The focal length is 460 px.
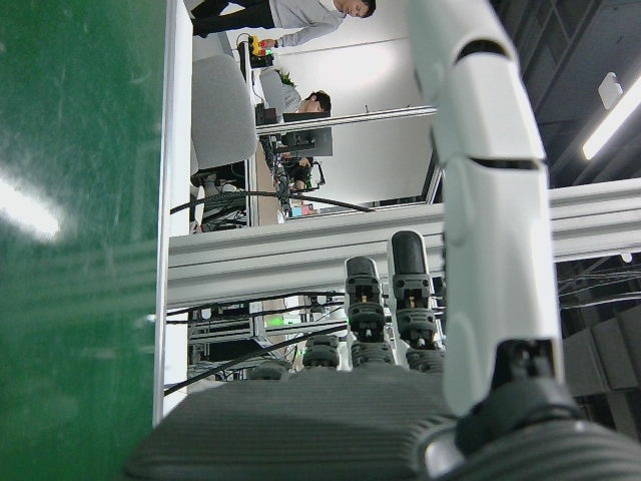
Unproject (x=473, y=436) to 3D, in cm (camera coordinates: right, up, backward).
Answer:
(2.3, -2.9, -6.9)

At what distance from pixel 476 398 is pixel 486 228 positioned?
0.026 m

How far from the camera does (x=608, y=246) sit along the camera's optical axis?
1.277 feet

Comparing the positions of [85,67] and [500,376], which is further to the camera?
[85,67]

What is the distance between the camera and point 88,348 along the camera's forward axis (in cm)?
18.0

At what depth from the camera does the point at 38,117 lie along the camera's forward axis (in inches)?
6.53

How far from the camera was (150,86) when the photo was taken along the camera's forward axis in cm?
28.7

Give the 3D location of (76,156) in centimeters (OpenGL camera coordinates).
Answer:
(-10.0, 3.6, -19.0)

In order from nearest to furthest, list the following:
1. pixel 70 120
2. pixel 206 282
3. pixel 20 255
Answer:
pixel 20 255, pixel 70 120, pixel 206 282

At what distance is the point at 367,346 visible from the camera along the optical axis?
0.199 metres

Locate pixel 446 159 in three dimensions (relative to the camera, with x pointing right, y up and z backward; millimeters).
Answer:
(22, 15, -81)

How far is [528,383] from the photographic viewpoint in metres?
0.066

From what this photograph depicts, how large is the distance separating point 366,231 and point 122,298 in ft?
0.728

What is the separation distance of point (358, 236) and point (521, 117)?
1.026 ft

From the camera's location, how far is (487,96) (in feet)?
0.255

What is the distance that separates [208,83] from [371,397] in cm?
180.0

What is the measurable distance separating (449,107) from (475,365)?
0.043m

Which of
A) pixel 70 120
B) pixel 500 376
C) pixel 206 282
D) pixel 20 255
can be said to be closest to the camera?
pixel 500 376

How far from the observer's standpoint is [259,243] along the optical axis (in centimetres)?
38.5

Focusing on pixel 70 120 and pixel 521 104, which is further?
pixel 70 120

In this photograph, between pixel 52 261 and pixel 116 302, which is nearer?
pixel 52 261

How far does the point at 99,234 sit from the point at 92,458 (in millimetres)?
90

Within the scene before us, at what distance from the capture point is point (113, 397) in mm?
196
